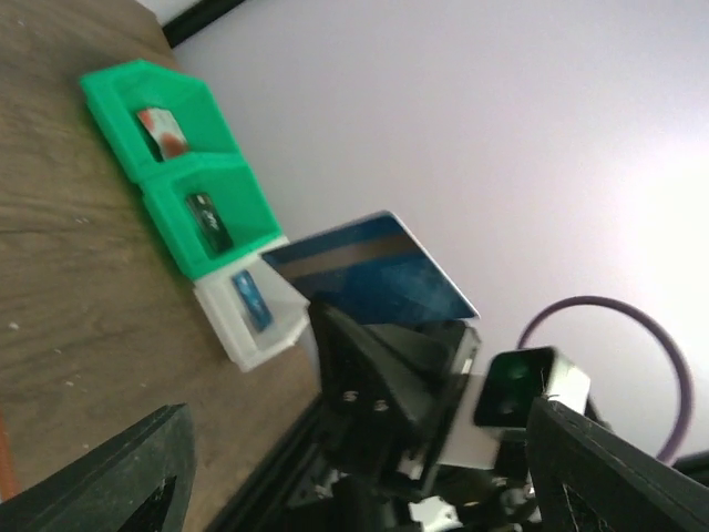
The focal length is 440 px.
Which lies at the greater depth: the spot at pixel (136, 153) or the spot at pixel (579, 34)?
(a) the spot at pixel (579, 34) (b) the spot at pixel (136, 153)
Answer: a
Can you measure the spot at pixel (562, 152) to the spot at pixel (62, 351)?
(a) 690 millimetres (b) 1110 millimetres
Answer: a
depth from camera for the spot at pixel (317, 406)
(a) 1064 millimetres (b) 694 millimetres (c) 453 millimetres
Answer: b
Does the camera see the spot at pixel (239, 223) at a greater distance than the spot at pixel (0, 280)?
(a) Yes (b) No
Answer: a
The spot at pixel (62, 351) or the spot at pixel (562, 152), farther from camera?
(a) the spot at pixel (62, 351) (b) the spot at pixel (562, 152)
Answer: b
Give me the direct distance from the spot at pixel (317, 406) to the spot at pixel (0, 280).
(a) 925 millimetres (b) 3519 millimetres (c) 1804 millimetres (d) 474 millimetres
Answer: d
